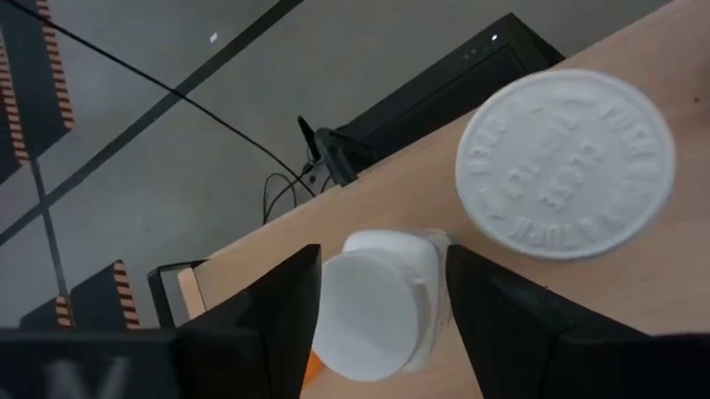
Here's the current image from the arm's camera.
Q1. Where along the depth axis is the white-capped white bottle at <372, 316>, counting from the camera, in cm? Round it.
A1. around 11 cm

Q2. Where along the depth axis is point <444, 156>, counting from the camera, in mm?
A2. around 178 mm

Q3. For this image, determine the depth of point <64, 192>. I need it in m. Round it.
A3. around 2.03 m

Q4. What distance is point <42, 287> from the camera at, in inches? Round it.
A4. around 83 in

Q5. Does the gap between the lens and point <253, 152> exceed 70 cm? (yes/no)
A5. yes

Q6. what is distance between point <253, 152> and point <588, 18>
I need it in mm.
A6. around 1212 mm

